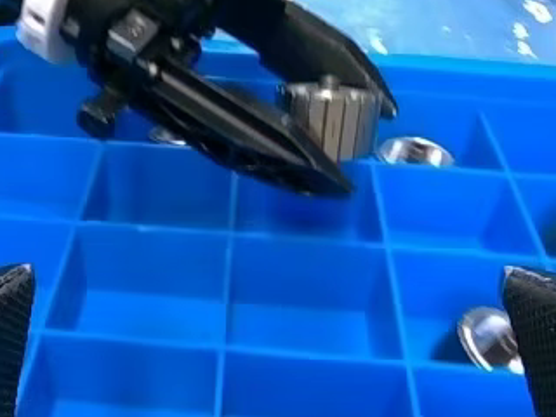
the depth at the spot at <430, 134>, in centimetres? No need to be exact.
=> Roughly 31 cm.
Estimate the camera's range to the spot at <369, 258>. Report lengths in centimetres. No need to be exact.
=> Roughly 24 cm.
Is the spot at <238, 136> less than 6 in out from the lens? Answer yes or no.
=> No.
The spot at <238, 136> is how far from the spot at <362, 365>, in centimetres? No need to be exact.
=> Roughly 8 cm.
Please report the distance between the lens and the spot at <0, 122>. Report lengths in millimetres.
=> Roughly 286 mm.
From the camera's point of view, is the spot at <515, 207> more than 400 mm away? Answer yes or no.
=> No.
